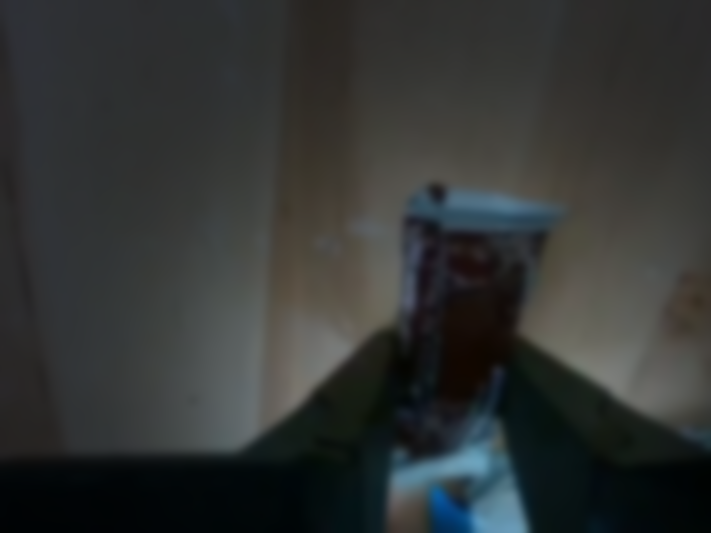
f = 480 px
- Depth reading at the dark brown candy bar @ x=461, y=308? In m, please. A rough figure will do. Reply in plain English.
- It's roughly 0.08 m from the lens.
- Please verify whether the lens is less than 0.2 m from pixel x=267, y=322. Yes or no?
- Yes.
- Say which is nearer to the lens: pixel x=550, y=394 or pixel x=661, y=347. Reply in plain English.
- That would be pixel x=550, y=394.
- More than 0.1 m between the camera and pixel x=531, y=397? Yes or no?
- No.
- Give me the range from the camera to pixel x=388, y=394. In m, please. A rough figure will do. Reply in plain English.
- The camera is 0.08 m from pixel x=388, y=394.
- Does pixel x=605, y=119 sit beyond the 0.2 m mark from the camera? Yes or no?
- No.
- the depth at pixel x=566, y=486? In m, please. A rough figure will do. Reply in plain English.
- Approximately 0.07 m.
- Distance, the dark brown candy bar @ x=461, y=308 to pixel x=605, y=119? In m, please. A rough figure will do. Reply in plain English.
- Around 0.04 m.
